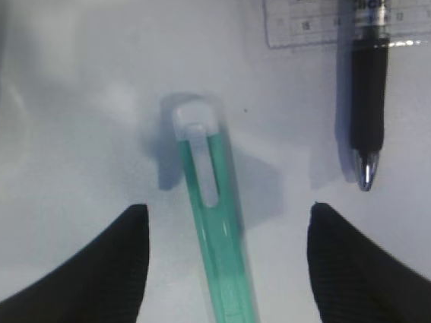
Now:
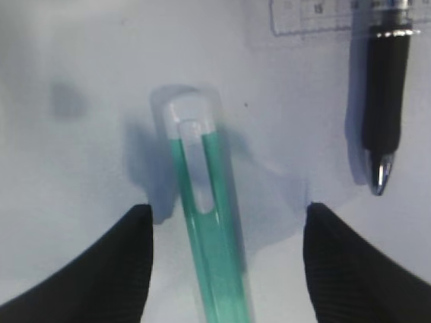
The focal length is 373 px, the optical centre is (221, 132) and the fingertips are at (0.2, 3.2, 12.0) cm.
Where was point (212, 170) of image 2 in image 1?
[216, 168]
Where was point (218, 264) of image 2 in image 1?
[223, 254]
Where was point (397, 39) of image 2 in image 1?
[376, 51]
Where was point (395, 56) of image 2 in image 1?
[376, 66]
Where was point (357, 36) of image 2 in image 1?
[341, 48]
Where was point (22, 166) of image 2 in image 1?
[44, 164]
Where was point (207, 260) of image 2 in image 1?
[213, 250]
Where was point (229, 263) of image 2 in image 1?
[233, 253]
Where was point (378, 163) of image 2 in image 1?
[365, 162]
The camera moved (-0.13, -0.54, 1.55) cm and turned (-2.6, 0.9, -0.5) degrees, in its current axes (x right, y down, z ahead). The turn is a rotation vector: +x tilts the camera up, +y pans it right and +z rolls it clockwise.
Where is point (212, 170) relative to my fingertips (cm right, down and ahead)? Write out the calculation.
Same point in image 1: (216, 168)
Lens distortion: small
Corrected for the turn = (216, 168) rotated by (2.6, -0.9, 0.5) degrees = (210, 151)
Parallax in y = 151 - 170 = -19 px
Pixels from centre = 151 - 132 = 19 px
Depth = (focal length · move down - pixels from centre · move ahead) / parallax = (373 · (-0.54) - 19 · 1.55) / (-19) = (-201.42 - 29.45) / (-19) = -230.87 / (-19) = 12.2 cm
Right of the camera = (x - centre x) · depth / focal length = (212 - 221) · 12.2 / 373 = -0.3 cm
Down from the camera = (y - centre y) · depth / focal length = (170 - 132) · 12.2 / 373 = 1.2 cm
From the fingertips = (right, down, depth) - fingertips = (-0.3, 1.2, 12.2) - (0.2, 3.2, 12.0) = (-0.5, -2.0, 0.2) cm
Between the fingers? maybe
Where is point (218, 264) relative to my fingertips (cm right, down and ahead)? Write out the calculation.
Same point in image 1: (223, 254)
Lens distortion: small
Corrected for the turn = (223, 254) rotated by (2.6, -0.9, 0.5) degrees = (216, 236)
Parallax in y = 236 - 264 = -28 px
Pixels from centre = 236 - 132 = 104 px
Depth = (focal length · move down - pixels from centre · move ahead) / parallax = (373 · (-0.54) - 104 · 1.55) / (-28) = (-201.42 - 161.2) / (-28) = -362.62 / (-28) = 13.0 cm
Right of the camera = (x - centre x) · depth / focal length = (218 - 221) · 13.0 / 373 = -0.1 cm
Down from the camera = (y - centre y) · depth / focal length = (264 - 132) · 13.0 / 373 = 4.6 cm
From the fingertips = (right, down, depth) - fingertips = (-0.1, 4.6, 13.0) - (0.2, 3.2, 12.0) = (-0.3, 1.4, 1.0) cm
Between the fingers? maybe
